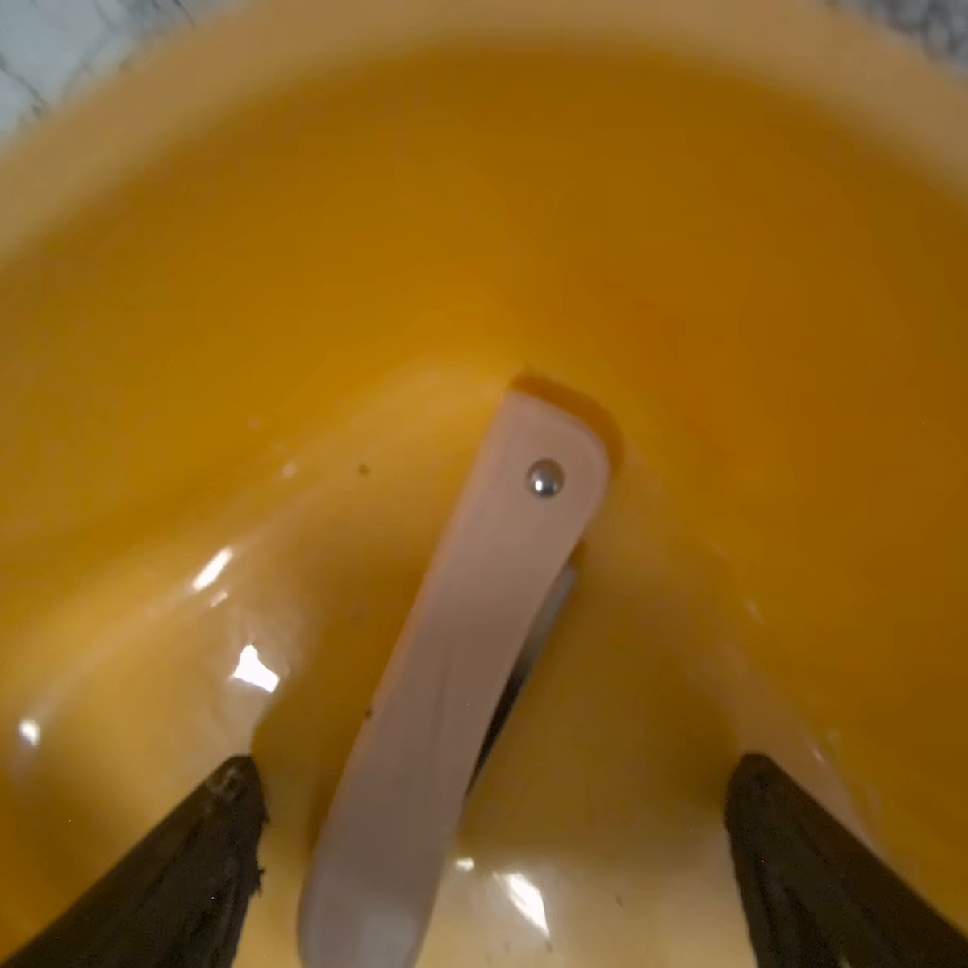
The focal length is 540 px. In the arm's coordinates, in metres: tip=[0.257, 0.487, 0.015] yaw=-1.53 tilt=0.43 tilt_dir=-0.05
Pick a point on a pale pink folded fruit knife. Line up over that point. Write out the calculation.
Pale pink folded fruit knife: pixel (461, 670)
Where the gripper would land: (485, 780)
Offset right in the image ≈ -0.005 m
Offset up in the image ≈ 0.020 m
Image right, in the arm's axes = (cos(yaw), sin(yaw)) = (cos(-1.53), sin(-1.53)) = (0.041, -0.999)
Image up, in the arm's axes = (-sin(yaw), cos(yaw)) = (0.999, 0.041)
Move = offset right × image right + offset up × image up = -0.005 × (0.041, -0.999) + 0.020 × (0.999, 0.041) = (0.020, 0.006) m
New position = tip + move = (0.257, 0.487) + (0.020, 0.006) = (0.277, 0.493) m
Distance to move = √(0.020² + 0.006²) = 0.021 m
Lined up before the move (within 0.02 m)? 0.021 ≥ 0.02, so no
